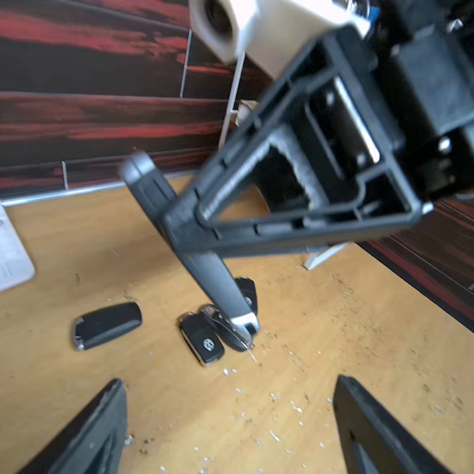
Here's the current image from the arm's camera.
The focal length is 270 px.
The black car key at (197, 331) is located 24 cm from the end effector's fingertips.
